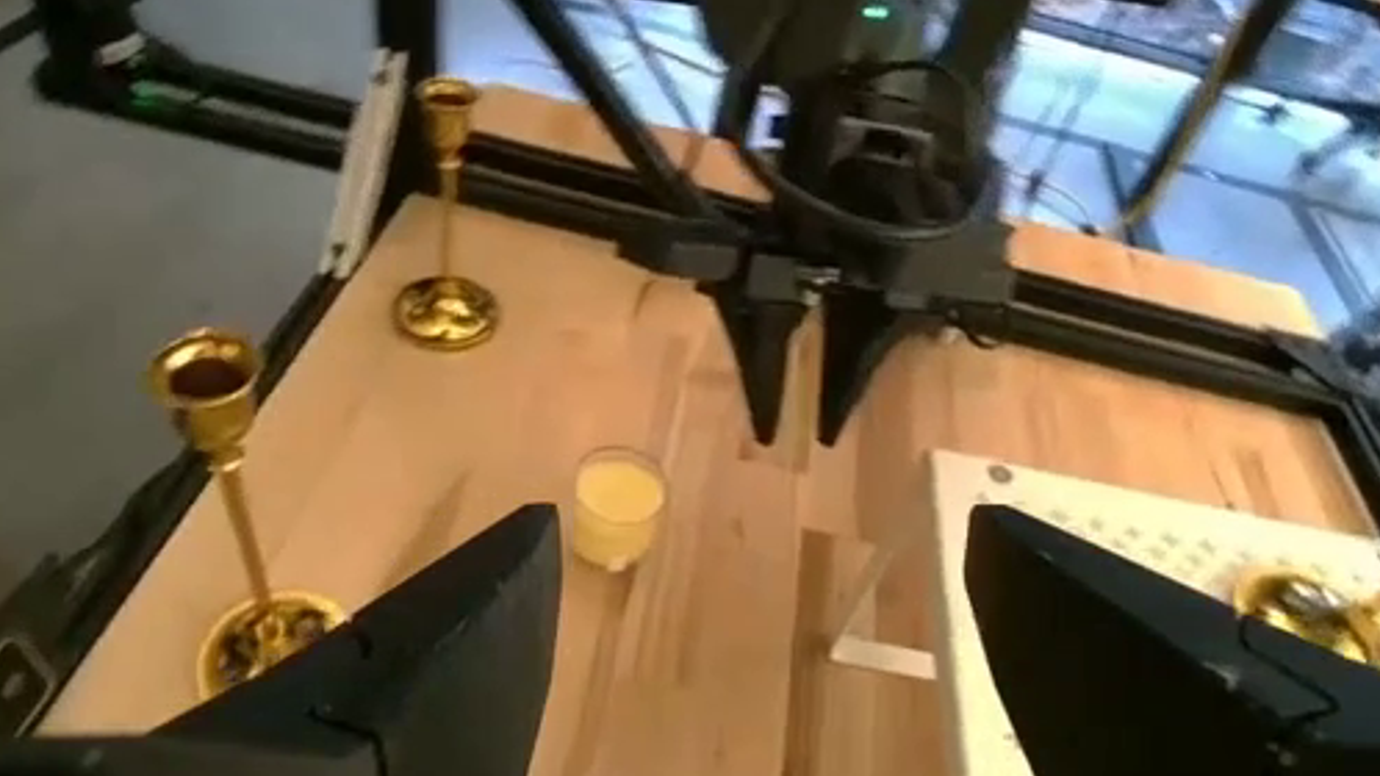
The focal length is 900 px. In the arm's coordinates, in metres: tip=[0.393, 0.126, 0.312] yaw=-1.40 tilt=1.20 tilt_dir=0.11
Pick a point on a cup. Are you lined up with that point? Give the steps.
Cup: pixel (619, 483)
Where the gripper would land if it went straight down: below the image
Error right in the image ≈ -0.008 m
Error up in the image ≈ 0.248 m
Image right, in the arm's axes = (cos(yaw), sin(yaw)) = (cos(-1.40), sin(-1.40)) = (0.170, -0.985)
Image up, in the arm's axes = (-sin(yaw), cos(yaw)) = (0.985, 0.170)
Move = error right × image right + error up × image up = -0.008 × (0.170, -0.985) + 0.248 × (0.985, 0.170) = (0.243, 0.050) m
New position = tip + move = (0.393, 0.126) + (0.243, 0.050) = (0.636, 0.176) m
Length of the move = √(0.243² + 0.050²) = 0.248 m
Lined up (within 0.02 m)? 0.248 ≥ 0.02, so no
